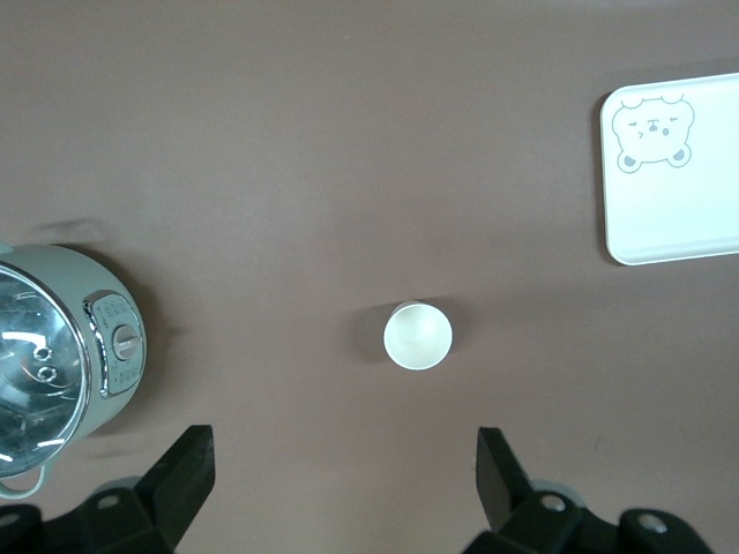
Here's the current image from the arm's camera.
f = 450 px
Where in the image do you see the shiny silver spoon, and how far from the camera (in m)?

Not visible.

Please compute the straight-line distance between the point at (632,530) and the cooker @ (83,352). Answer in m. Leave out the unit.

0.516

